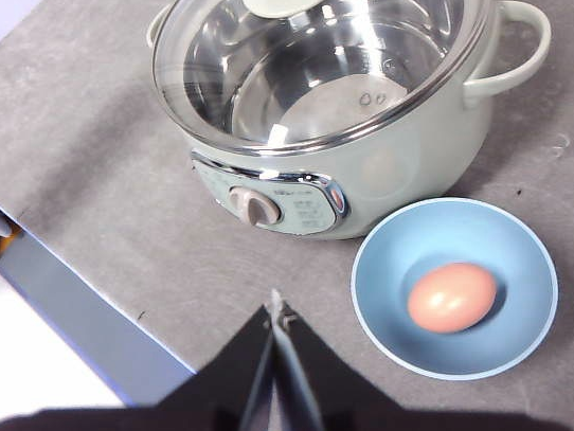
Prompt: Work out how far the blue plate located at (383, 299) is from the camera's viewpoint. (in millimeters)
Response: 343

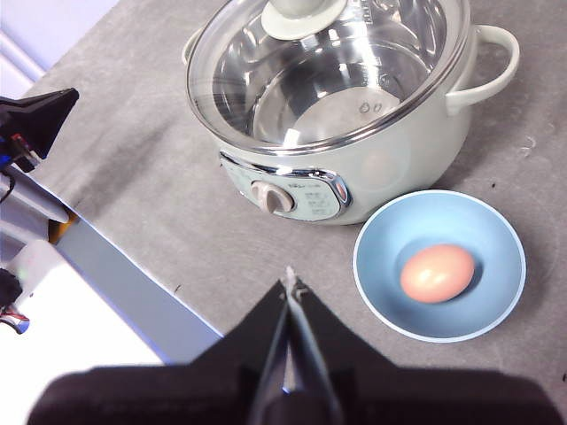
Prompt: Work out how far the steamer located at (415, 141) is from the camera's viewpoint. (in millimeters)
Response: 300

